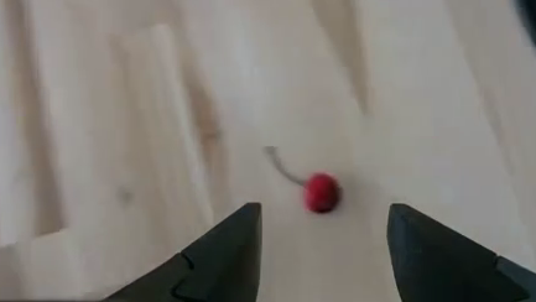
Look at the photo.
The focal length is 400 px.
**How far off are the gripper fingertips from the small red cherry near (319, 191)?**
12.3cm

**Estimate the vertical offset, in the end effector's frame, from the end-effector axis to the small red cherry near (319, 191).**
down: 4.4cm

